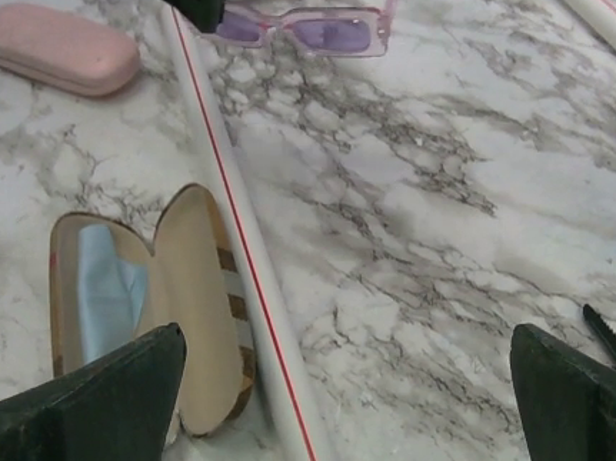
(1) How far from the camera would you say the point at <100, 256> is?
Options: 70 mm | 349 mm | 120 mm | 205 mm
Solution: 349 mm
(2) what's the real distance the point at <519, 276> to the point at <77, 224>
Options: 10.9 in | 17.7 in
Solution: 10.9 in
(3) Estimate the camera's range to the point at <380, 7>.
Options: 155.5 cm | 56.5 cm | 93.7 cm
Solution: 56.5 cm
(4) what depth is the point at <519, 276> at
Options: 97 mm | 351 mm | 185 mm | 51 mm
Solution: 351 mm
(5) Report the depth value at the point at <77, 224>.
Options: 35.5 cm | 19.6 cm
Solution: 35.5 cm
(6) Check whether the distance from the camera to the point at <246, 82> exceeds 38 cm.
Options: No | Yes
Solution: Yes
